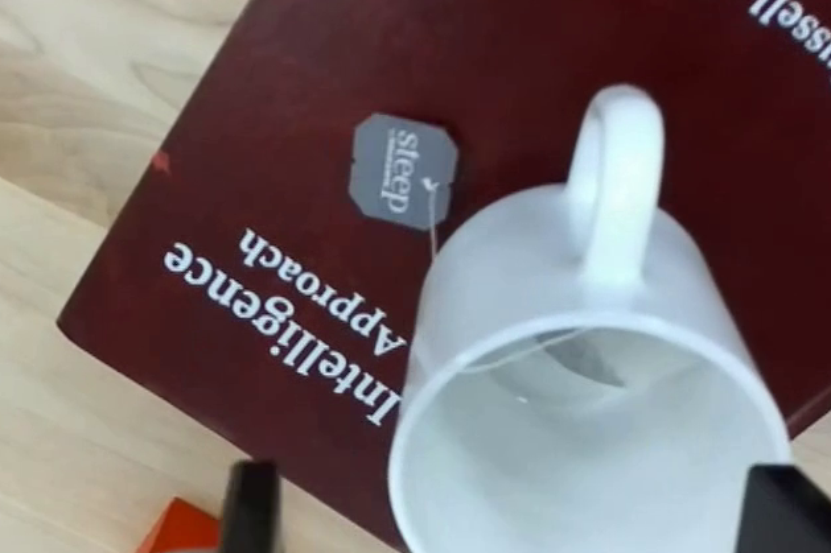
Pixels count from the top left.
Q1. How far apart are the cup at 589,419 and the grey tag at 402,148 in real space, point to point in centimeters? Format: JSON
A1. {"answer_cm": 8.8}

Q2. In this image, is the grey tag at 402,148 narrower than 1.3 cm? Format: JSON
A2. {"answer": false}

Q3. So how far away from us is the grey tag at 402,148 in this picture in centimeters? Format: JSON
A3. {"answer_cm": 25.2}

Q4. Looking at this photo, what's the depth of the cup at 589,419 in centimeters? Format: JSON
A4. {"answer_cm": 26.4}

